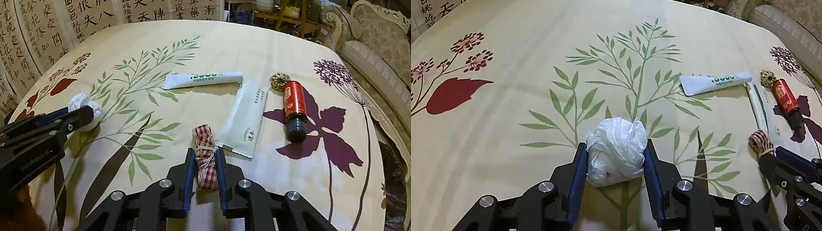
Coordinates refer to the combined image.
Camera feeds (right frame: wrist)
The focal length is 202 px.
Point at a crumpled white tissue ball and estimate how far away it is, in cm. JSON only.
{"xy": [616, 155], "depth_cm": 10.9}
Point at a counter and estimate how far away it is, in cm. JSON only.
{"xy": [513, 108], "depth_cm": 16.0}
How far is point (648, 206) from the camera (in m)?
0.12
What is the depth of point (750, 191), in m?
0.12
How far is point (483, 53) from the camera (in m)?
0.21
